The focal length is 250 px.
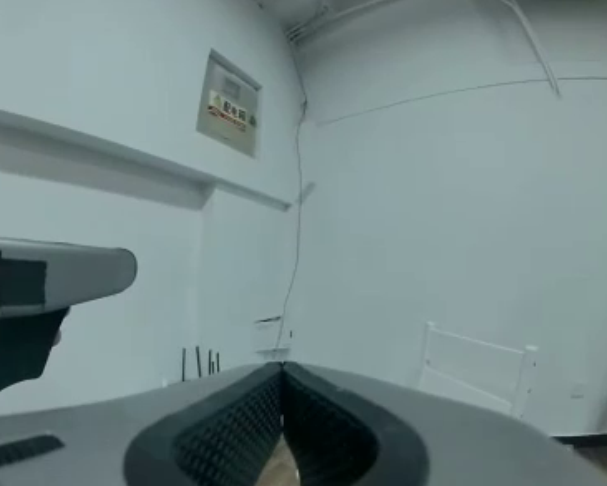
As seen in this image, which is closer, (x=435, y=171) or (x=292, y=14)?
(x=435, y=171)

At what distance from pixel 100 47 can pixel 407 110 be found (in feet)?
5.394

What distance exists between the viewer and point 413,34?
1396 millimetres

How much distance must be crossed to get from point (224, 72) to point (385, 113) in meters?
1.034

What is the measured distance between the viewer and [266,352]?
1.470m

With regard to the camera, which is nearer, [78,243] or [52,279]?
[52,279]

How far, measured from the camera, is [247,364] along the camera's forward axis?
135.9 centimetres

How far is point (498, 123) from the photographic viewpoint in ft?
3.795

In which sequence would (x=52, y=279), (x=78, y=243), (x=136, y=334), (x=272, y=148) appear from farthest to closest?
(x=272, y=148), (x=136, y=334), (x=78, y=243), (x=52, y=279)

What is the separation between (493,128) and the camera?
1173 millimetres

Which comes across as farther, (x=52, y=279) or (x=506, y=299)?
(x=506, y=299)

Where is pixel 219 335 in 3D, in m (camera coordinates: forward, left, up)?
(1.202, 0.429, -0.483)

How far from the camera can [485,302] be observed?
1158 millimetres

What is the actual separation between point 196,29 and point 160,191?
2.956 ft

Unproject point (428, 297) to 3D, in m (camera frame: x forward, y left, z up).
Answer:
(1.314, -0.700, -0.303)

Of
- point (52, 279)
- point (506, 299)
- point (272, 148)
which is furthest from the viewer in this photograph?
point (272, 148)

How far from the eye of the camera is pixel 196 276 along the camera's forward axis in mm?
1194

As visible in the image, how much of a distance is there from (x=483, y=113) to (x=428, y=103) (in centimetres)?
33.3

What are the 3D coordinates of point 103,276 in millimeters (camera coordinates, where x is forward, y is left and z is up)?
(104, 101, -17)

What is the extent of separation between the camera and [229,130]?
1.267m

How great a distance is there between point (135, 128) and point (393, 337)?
1.658 m

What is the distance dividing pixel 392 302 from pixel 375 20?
2.053 metres

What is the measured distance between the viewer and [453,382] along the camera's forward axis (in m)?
0.581
